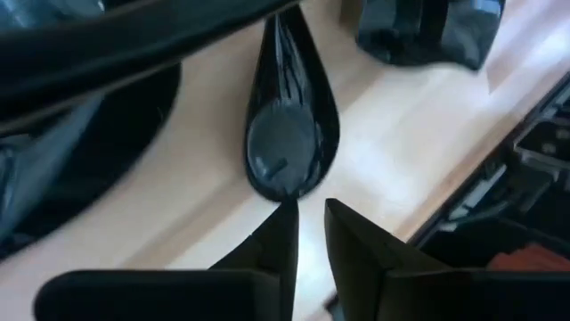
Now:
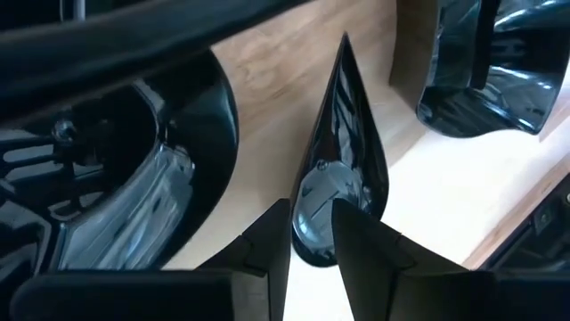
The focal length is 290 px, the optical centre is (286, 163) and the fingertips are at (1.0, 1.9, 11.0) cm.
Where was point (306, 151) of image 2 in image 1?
[252, 90]
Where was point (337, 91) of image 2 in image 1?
[279, 36]
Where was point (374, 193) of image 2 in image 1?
[325, 129]
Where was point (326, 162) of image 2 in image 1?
[276, 105]
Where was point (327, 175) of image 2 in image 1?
[278, 117]
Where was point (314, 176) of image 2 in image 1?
[264, 118]
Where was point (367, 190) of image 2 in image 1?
[318, 127]
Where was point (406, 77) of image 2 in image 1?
[356, 11]
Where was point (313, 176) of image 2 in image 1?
[264, 118]
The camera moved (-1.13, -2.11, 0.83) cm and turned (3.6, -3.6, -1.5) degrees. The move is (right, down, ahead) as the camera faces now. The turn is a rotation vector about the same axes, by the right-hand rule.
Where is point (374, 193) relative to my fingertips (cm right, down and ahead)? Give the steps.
In image 1: (325, 129)
Lens distortion: small
Corrected for the turn = (325, 129) rotated by (-3.6, 3.6, 1.5) degrees = (344, 148)
Disparity in y = 148 − 193 = -45 px
Pixels from centre = 148 − 163 = -15 px
Depth = (focal length × move down − pixels from centre × move ahead) ÷ disparity = (290 × (-2.11) − (-15) × 0.83) ÷ (-45) = (-611.9 − (-12.45)) ÷ (-45) = -599.45 ÷ (-45) = 13.3 cm
Right of the camera = (x − centre x) × depth ÷ focal length = (374 − 286) × 13.3 ÷ 290 = 4.0 cm
Down from the camera = (y − centre y) × depth ÷ focal length = (193 − 163) × 13.3 ÷ 290 = 1.4 cm
Offset = (right, down, depth) − fingertips = (4.0, 1.4, 13.3) − (1.0, 1.9, 11.0) = (3.0, -0.5, 2.3) cm
Is that point where the fingertips would close? no
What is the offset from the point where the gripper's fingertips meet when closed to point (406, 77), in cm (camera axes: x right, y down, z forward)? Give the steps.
In image 1: (356, 11)
Lens distortion: small
Corrected for the turn = (356, 11) rotated by (-3.6, 3.6, 1.5) degrees = (377, 33)
Disparity in y = 33 − 77 = -44 px
Pixels from centre = 33 − 163 = -130 px
Depth = (focal length × move down − pixels from centre × move ahead) ÷ disparity = (290 × (-2.11) − (-130) × 0.83) ÷ (-44) = (-611.9 − (-107.9)) ÷ (-44) = -504 ÷ (-44) = 11.5 cm
Right of the camera = (x − centre x) × depth ÷ focal length = (406 − 286) × 11.5 ÷ 290 = 4.8 cm
Down from the camera = (y − centre y) × depth ÷ focal length = (77 − 163) × 11.5 ÷ 290 = -3.4 cm
Offset = (right, down, depth) − fingertips = (4.8, -3.4, 11.5) − (1.0, 1.9, 11.0) = (3.8, -5.3, 0.5) cm
Is that point where the fingertips would close? no
